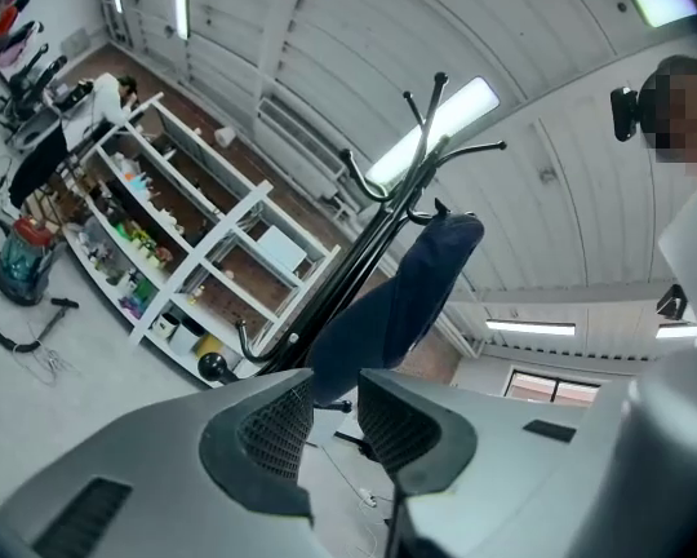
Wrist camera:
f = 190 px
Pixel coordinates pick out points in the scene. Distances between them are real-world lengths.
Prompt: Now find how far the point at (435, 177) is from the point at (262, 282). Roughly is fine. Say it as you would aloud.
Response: Two hundred twenty-five centimetres.

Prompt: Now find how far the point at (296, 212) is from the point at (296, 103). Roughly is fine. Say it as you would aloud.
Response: One hundred thirty-four centimetres.

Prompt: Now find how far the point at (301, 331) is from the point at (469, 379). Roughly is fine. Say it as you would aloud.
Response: Four hundred sixty-seven centimetres.

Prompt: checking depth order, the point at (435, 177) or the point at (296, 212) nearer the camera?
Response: The point at (435, 177).

